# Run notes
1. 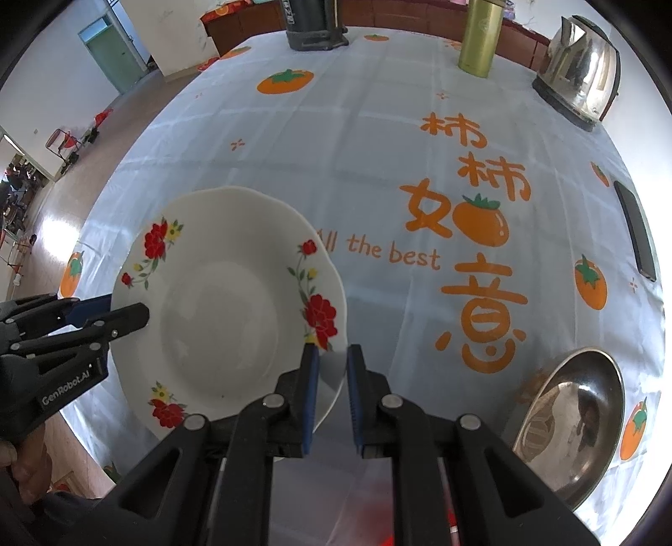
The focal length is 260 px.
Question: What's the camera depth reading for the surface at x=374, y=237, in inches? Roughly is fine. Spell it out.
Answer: eight inches

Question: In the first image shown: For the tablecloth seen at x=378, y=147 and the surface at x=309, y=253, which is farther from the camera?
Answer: the tablecloth seen at x=378, y=147

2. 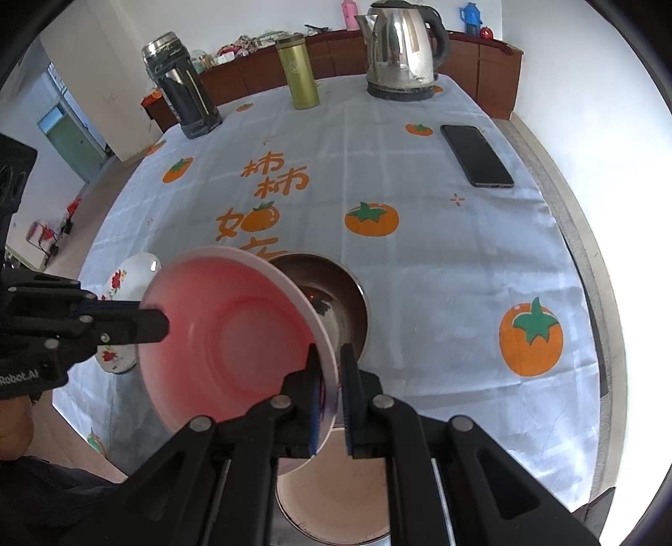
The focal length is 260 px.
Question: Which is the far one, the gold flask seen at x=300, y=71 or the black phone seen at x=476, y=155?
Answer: the gold flask

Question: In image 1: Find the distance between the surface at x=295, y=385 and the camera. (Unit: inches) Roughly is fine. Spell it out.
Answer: four inches

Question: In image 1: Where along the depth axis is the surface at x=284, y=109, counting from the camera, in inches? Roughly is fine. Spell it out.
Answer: eleven inches

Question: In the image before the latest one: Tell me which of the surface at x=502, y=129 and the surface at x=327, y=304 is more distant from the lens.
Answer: the surface at x=502, y=129

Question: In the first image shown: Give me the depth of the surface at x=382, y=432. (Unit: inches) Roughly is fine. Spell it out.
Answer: three inches

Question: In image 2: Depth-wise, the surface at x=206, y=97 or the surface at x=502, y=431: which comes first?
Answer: the surface at x=502, y=431

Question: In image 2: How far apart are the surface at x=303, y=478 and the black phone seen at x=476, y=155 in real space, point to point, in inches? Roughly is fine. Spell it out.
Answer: eighteen inches

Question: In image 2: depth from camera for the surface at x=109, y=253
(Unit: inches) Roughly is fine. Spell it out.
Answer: sixteen inches

